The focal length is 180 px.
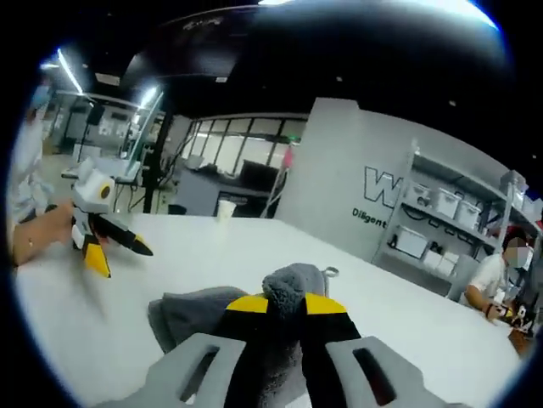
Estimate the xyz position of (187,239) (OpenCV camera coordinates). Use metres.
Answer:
(-0.265, 0.080, 0.461)

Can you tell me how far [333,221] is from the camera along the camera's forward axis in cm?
259.9

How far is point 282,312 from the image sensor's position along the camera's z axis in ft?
0.303

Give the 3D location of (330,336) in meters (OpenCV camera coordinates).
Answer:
(0.021, 0.053, 0.061)

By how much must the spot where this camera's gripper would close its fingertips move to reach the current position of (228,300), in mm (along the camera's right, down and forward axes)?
(-98, 92, 136)

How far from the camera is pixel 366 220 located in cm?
234.3

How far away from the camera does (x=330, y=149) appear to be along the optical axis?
8.602 feet

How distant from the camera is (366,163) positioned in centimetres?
237.2

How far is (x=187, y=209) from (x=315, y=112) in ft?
8.455

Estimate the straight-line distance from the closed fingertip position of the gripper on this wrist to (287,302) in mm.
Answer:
34

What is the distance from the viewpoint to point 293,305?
3.69 inches

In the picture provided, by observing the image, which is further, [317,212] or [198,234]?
[317,212]

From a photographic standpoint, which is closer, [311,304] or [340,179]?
[311,304]

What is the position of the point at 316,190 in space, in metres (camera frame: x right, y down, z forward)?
(0.558, -0.315, 2.726)

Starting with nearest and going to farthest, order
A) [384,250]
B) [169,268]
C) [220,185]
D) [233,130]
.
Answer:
[169,268] → [384,250] → [220,185] → [233,130]

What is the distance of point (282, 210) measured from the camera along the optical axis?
9.842 ft

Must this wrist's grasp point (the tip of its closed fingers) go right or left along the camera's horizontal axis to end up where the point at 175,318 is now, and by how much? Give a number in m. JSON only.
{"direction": "left", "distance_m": 0.150}

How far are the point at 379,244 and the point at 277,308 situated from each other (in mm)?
2554

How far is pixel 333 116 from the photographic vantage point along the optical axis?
255.4 centimetres

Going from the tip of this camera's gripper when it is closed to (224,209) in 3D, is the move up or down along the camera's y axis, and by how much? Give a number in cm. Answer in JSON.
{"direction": "up", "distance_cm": 6.2}

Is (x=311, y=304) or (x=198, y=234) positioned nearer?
(x=311, y=304)

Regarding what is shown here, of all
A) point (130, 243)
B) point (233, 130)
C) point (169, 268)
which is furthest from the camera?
point (233, 130)

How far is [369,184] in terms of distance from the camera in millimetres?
2346

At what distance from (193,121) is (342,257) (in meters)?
6.976

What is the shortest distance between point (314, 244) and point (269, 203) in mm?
1994

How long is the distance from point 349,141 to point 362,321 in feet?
8.782

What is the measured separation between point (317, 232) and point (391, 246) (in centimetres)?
115.9
